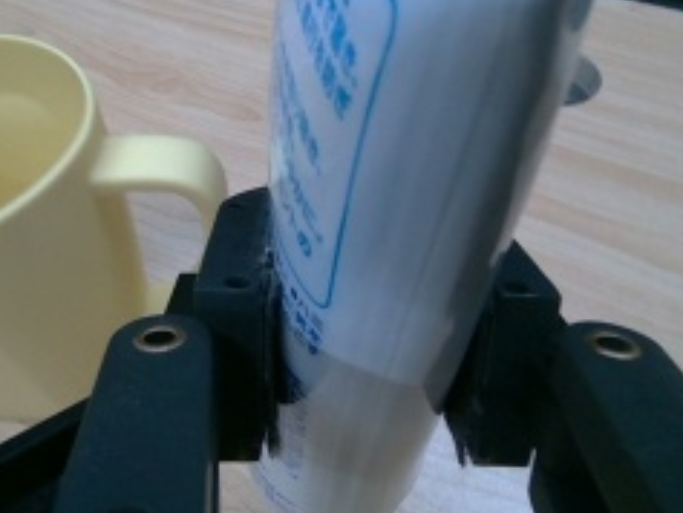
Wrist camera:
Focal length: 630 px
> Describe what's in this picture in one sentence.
A black two-fingered gripper is around a white cylindrical container with blue print, with a pale yellow mug beside it on a light wood-look surface.
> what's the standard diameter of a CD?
120 mm
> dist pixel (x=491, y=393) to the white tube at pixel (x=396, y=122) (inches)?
1.7
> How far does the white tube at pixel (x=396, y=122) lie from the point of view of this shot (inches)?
2.1
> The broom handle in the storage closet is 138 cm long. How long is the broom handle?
138 cm
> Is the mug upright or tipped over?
The mug is upright.
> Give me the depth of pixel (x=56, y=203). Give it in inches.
5.5
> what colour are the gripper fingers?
Black
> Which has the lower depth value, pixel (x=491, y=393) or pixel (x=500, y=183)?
pixel (x=500, y=183)
